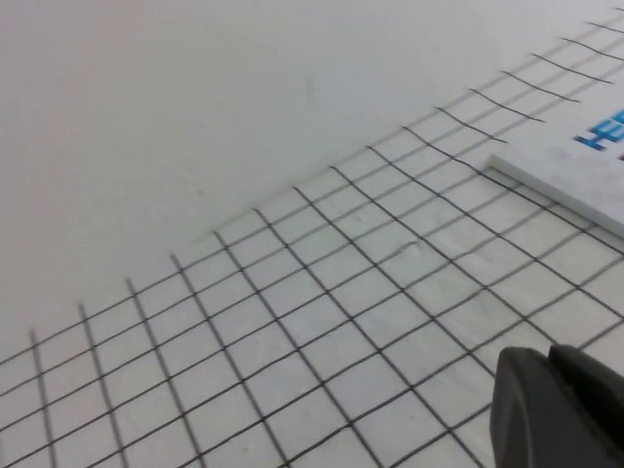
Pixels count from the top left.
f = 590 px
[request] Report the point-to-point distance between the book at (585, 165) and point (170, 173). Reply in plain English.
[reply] Close to 14.7 in.
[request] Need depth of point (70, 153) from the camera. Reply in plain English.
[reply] About 19.6 in from the camera.
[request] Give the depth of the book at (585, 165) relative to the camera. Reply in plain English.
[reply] That's 20.4 in.
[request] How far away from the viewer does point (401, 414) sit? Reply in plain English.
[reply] Somewhere near 15.6 in.
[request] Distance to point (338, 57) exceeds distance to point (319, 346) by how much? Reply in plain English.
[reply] Depth difference is 4.5 in.
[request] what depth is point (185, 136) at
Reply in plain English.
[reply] Maybe 21.3 in.
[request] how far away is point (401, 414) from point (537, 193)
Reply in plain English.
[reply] Around 9.8 in.
